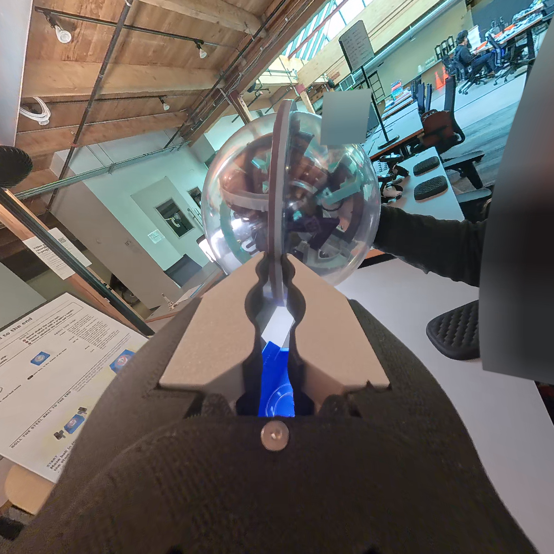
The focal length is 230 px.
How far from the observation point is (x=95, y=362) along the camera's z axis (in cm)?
52.6

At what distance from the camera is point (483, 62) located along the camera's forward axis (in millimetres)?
4799

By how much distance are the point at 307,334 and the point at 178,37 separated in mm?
4972

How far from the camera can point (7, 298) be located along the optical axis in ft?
15.802

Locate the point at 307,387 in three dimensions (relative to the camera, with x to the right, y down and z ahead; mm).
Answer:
(10, 34, 72)

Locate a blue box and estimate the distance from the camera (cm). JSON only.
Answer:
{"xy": [277, 386], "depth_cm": 70.5}

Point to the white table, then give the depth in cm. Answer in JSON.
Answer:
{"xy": [398, 323], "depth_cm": 64.2}

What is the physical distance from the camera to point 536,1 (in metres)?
4.307

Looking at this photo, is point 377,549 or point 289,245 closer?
point 377,549

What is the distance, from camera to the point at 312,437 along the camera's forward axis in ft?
0.163

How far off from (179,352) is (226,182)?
121 mm

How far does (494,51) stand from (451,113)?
4.210 meters

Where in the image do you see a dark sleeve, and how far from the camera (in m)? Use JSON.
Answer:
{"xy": [425, 239], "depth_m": 0.362}

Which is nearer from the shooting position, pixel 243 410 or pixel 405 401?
pixel 405 401

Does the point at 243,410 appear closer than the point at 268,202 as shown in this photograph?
No

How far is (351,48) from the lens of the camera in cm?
238.2

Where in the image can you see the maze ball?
(289, 207)

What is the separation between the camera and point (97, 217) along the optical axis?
15.457 ft

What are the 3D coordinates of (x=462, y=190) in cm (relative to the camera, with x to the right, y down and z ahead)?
(184.3, -85.6, 231.0)

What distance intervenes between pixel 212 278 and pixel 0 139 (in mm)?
1861

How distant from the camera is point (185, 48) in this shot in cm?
370.8
